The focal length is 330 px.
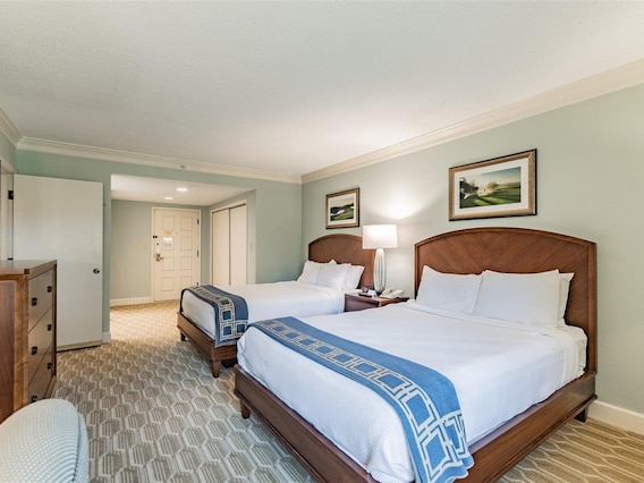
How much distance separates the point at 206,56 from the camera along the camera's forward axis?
2.21 metres

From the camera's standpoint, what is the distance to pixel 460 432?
1.50 m

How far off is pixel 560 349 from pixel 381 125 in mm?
2490

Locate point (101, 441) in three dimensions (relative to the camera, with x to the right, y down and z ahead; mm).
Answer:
(-1473, 1338, 2262)

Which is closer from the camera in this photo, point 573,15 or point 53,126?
point 573,15

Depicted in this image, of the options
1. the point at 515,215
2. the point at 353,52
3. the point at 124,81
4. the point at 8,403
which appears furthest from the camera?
the point at 515,215

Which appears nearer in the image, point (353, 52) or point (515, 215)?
point (353, 52)

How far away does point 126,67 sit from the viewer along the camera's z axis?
236 cm

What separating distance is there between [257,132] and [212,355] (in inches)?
94.0

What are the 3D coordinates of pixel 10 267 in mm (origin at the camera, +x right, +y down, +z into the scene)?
(-1732, 142, 1894)

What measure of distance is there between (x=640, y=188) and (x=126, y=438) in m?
3.97

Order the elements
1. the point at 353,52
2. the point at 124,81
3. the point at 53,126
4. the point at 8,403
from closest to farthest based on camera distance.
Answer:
the point at 8,403, the point at 353,52, the point at 124,81, the point at 53,126

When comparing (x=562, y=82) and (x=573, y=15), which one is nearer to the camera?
(x=573, y=15)

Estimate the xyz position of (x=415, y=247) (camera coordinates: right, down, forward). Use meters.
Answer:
(1.08, 0.07, 3.85)

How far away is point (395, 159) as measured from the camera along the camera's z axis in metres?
4.25

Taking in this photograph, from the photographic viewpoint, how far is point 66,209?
13.5 feet

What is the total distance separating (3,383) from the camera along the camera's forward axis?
1.67 metres

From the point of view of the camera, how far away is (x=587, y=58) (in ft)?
7.23

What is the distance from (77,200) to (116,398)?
2593 mm

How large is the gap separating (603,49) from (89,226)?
208 inches

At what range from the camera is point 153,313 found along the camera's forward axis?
638 cm

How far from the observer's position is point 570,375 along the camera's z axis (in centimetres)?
227

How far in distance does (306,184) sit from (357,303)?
280 cm
